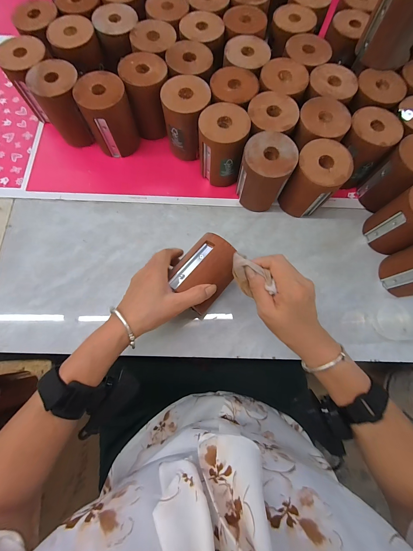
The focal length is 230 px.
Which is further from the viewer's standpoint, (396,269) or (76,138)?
(76,138)

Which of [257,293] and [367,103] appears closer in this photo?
[257,293]

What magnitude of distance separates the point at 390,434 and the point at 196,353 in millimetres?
241

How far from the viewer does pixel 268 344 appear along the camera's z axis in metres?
0.369

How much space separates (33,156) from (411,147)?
65.8 cm

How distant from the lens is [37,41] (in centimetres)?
38.5

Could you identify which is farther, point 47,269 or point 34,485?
point 47,269

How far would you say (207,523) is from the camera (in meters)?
0.161

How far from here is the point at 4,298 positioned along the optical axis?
14.90 inches

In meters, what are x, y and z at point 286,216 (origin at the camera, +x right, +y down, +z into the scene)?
(0.148, -0.109, 0.429)

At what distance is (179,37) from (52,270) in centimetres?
46.2

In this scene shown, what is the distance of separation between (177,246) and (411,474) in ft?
1.284

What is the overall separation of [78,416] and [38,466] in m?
0.049

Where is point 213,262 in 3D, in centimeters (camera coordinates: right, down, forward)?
(1.0, -1.8, 31.8)

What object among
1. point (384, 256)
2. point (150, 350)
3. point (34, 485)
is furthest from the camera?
point (384, 256)

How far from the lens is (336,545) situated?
0.513 ft

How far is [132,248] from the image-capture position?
0.404 metres

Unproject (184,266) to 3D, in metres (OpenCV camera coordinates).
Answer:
(-0.031, -0.012, 0.327)

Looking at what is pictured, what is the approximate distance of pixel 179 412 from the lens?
35.4cm

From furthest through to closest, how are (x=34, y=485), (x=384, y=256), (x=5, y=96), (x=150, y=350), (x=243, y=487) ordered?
(x=5, y=96) > (x=384, y=256) > (x=150, y=350) > (x=34, y=485) > (x=243, y=487)

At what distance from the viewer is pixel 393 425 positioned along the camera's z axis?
0.236 meters

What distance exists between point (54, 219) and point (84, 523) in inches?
16.44

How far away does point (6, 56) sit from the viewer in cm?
37.7
